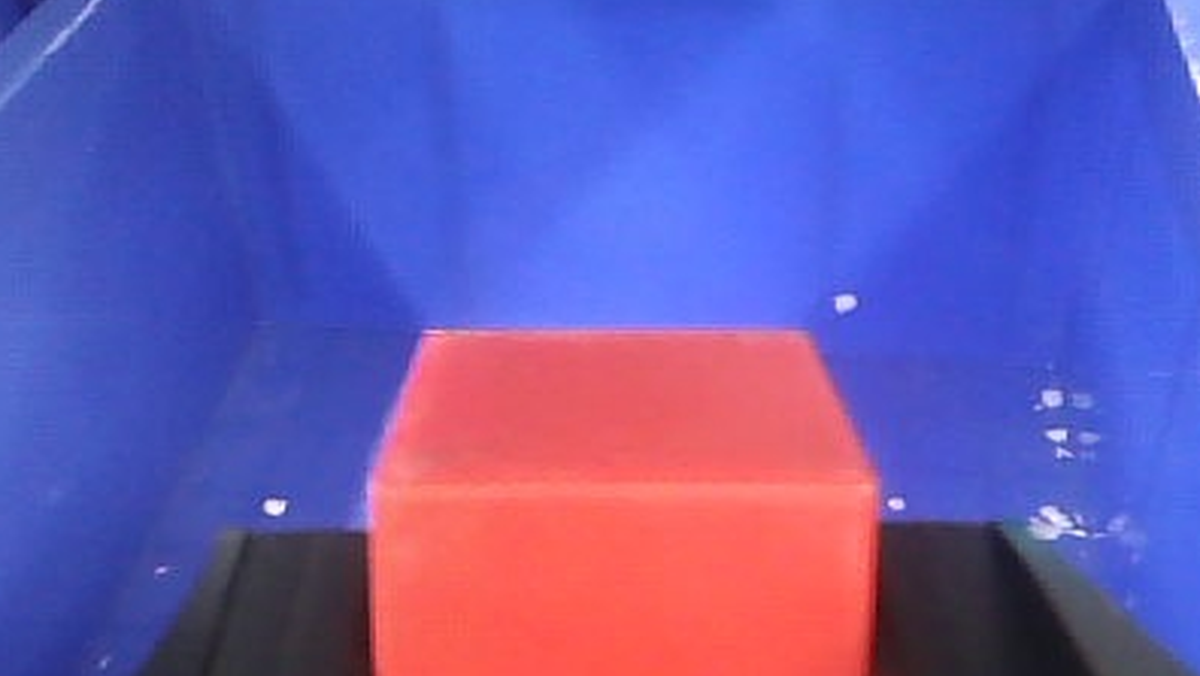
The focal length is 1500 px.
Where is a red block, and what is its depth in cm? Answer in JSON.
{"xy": [625, 522], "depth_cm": 10.2}
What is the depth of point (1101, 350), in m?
0.501
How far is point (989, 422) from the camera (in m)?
0.529
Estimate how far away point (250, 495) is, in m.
0.512
